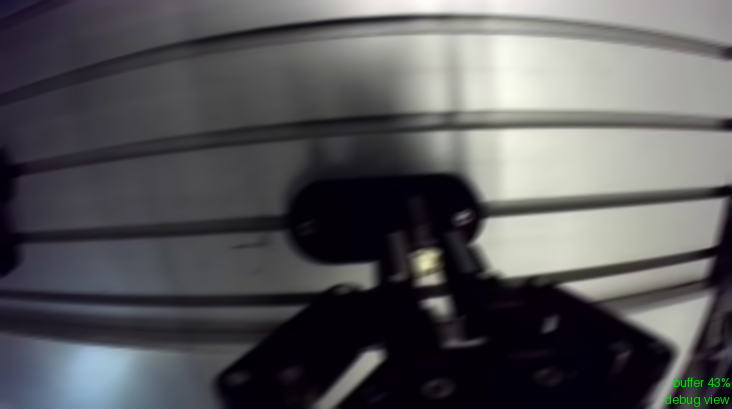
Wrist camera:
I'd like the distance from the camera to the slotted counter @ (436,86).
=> Roughly 200 mm from the viewpoint.
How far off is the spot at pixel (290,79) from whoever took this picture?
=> Depth: 200 mm.
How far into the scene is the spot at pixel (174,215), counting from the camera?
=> Close to 228 mm.
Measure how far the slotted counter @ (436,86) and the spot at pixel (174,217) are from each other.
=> Roughly 161 mm.
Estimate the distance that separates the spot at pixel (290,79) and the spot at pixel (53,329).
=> They're about 266 mm apart.
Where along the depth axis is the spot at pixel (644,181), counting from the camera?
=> Depth: 214 mm.
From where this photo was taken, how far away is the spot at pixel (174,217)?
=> About 228 mm from the camera.
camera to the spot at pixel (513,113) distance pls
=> Roughly 208 mm.
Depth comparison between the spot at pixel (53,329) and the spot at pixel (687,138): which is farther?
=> The spot at pixel (53,329) is further.
